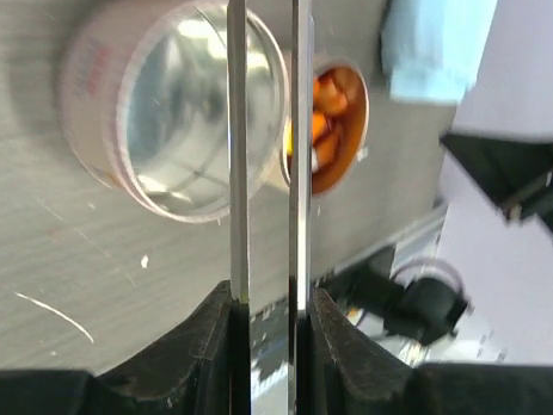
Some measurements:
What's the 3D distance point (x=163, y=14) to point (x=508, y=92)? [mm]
658 millimeters

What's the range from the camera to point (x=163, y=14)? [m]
0.258 meters

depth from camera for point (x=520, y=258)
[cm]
80.3 centimeters

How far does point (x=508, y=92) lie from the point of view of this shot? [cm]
75.1 centimeters

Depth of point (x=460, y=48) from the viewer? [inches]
23.0 inches

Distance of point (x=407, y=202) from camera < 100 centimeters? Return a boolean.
True

